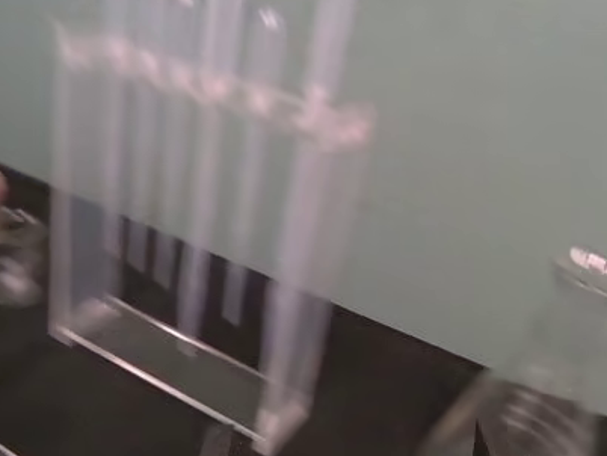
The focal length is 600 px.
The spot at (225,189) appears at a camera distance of 75 cm.
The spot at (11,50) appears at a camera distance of 90 cm.
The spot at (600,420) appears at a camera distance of 40 cm.
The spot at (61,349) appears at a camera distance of 37 cm.
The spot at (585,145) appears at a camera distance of 59 cm.
